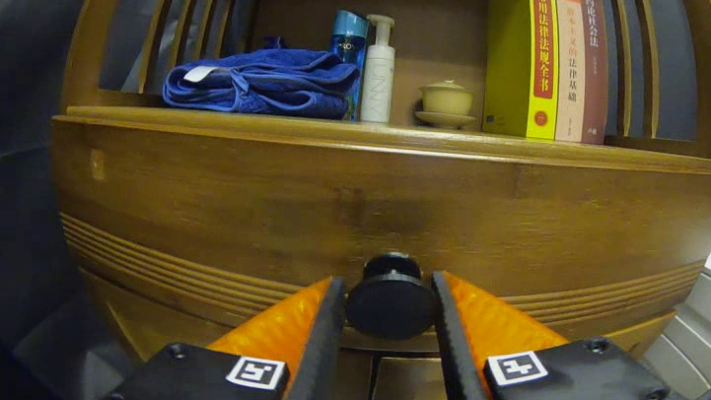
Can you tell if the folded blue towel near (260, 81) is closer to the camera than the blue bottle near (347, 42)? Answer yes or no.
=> Yes.
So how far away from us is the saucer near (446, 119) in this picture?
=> 42.3 cm.
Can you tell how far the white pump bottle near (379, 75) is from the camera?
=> 44.9 cm.
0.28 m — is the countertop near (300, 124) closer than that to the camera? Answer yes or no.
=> Yes.
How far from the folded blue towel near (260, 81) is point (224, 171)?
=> 14.0 cm.
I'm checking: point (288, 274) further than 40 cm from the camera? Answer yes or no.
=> No.
